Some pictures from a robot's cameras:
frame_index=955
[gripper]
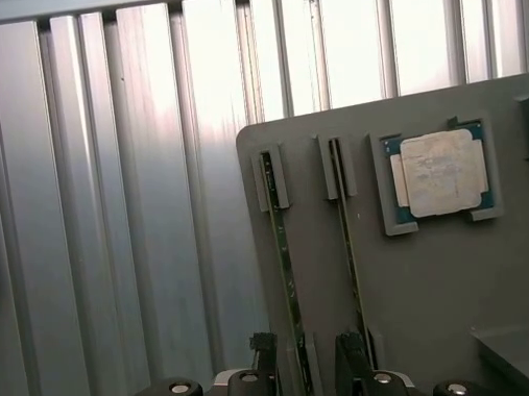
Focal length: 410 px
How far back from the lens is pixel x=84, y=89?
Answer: About 10.0 in
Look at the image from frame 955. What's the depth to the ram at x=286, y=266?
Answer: About 8.8 in
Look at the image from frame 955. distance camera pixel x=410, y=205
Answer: About 8.6 in
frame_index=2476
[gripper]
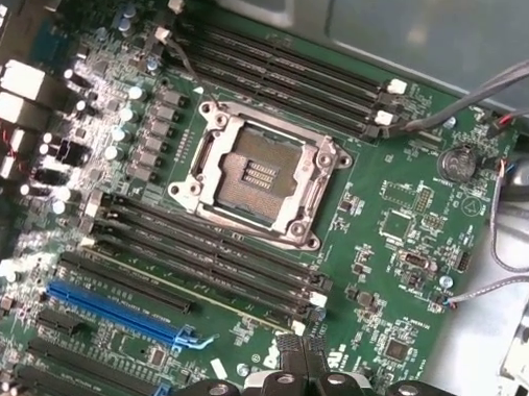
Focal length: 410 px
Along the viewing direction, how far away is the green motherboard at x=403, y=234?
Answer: About 10.1 in
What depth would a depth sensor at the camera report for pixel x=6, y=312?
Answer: About 10.8 in
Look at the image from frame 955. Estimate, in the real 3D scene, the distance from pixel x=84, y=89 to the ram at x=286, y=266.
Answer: About 6.3 in
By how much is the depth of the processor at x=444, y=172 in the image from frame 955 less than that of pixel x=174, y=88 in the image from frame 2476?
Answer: 2.1 in
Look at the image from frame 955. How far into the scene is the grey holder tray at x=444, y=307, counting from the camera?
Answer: About 9.1 in
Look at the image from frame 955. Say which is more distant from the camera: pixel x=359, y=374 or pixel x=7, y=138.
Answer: Pixel x=7, y=138
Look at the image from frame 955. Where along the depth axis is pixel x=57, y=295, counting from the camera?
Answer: About 10.0 in
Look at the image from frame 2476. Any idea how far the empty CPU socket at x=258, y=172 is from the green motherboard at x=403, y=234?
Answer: About 3.9 in
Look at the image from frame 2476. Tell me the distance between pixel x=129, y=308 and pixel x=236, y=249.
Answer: About 3.2 in
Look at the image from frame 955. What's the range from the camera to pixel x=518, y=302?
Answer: About 9.0 in
